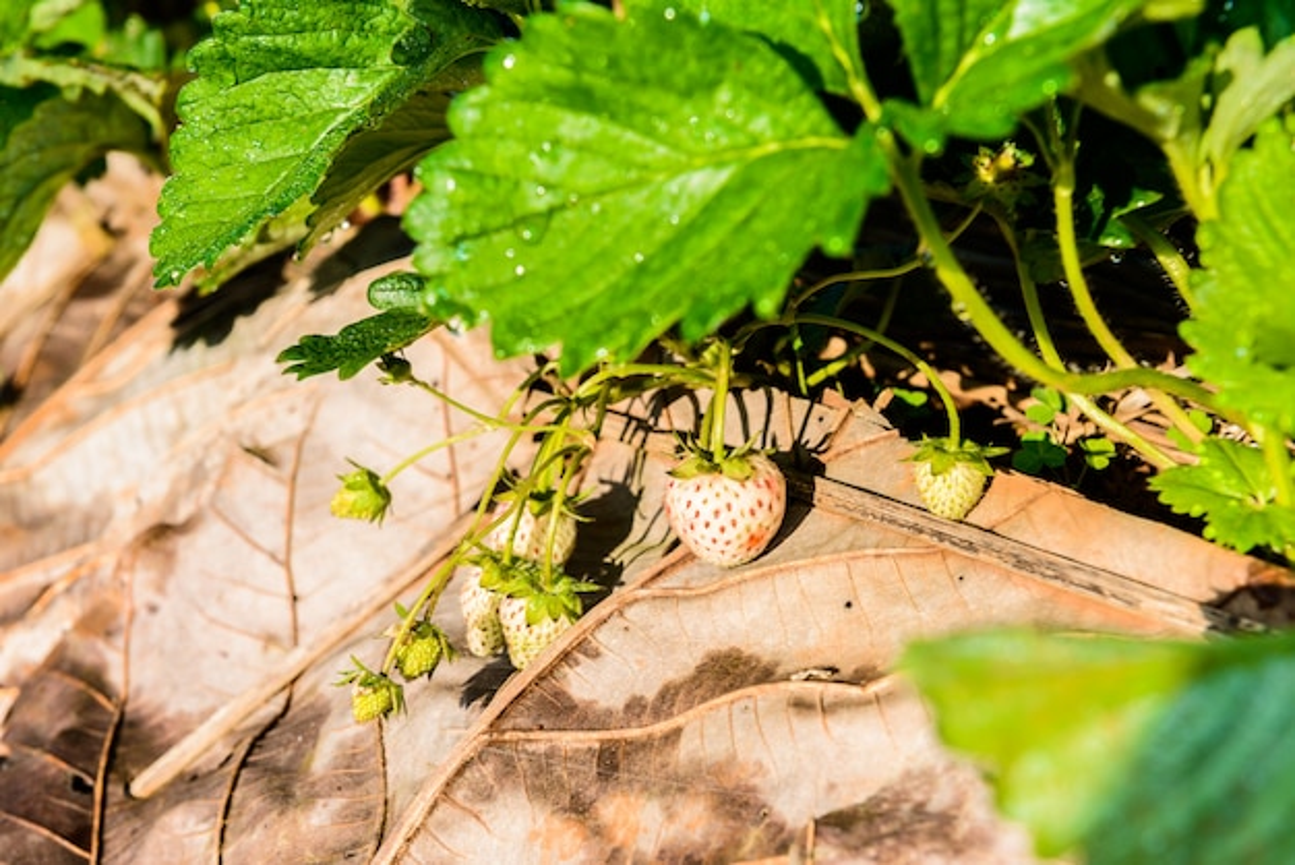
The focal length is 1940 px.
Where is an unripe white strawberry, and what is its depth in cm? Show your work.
Pixel: (727, 505)
Edge pixels: (667, 516), (785, 497)
Span in pixels = √((785 - 667)² + (516 - 497)²) = 120 px
True span ≈ 2.6 cm
Depth = focal length × true span / span in pixels = 1940 × 2.6 / 120 = 42.0 cm
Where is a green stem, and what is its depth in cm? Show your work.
Pixel: (994, 321)
Edge pixels: (878, 139), (1221, 412)
Span in pixels = √((1221 - 878)² + (412 - 139)²) = 438 px
True span ≈ 8.7 cm
Depth = focal length × true span / span in pixels = 1940 × 8.7 / 438 = 38.5 cm
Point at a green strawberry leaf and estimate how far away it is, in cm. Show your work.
Pixel: (356, 344)
Edge pixels: (284, 371), (437, 319)
Span in pixels = √((437 - 284)² + (371 - 319)²) = 162 px
True span ≈ 3.7 cm
Depth = focal length × true span / span in pixels = 1940 × 3.7 / 162 = 44.3 cm
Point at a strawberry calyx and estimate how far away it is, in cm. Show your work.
Pixel: (536, 588)
Edge pixels: (483, 570), (582, 603)
Span in pixels = √((582 - 483)² + (603 - 570)²) = 104 px
True span ≈ 2.4 cm
Depth = focal length × true span / span in pixels = 1940 × 2.4 / 104 = 44.8 cm
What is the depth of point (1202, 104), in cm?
37.8
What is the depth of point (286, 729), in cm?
49.3
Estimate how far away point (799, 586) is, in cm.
42.9
